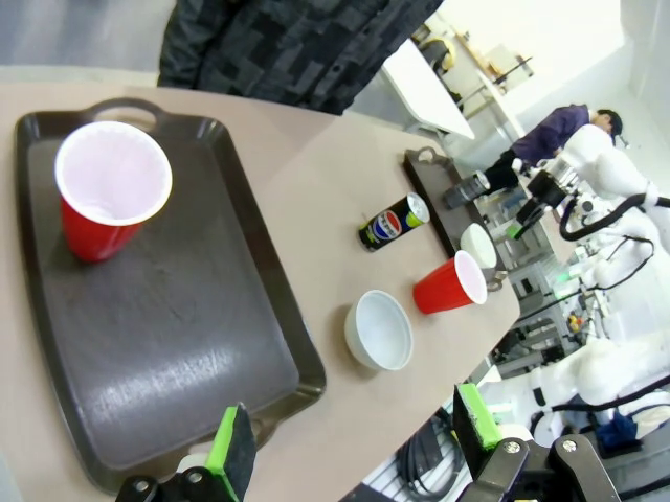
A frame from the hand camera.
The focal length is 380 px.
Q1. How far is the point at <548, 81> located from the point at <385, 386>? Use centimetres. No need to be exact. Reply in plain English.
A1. distance from the point at <548, 81> to the point at <385, 386> is roughly 459 cm

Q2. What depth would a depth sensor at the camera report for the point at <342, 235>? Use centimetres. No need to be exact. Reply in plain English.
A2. The estimated depth of the point at <342, 235> from the camera is 66 cm.

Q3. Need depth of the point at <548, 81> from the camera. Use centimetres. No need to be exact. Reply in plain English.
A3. The depth of the point at <548, 81> is 363 cm.

